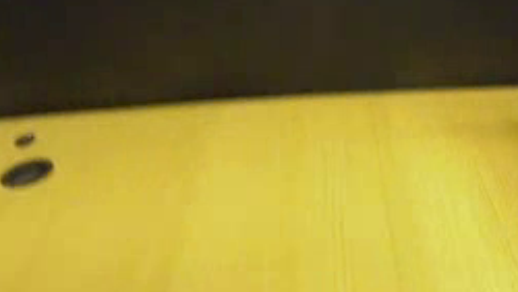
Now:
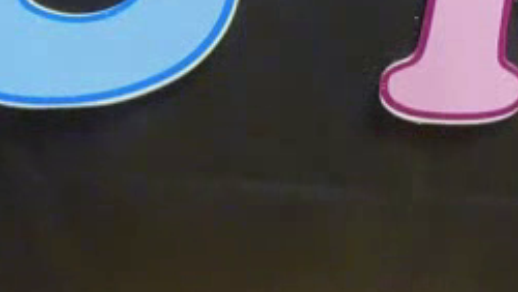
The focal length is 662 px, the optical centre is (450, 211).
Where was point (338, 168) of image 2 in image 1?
out of view
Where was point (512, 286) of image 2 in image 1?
out of view
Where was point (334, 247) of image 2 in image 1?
out of view
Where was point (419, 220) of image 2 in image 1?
out of view
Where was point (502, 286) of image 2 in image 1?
out of view
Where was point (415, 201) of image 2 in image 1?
out of view
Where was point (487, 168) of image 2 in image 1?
out of view
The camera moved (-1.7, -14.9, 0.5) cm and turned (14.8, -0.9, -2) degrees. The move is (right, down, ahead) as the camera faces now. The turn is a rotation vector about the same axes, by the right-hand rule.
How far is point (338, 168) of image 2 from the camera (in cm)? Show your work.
In image 1: out of view, so can't triangulate
Depth ≈ 51.9 cm
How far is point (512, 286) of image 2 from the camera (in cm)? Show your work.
In image 1: out of view, so can't triangulate
Depth ≈ 61.1 cm
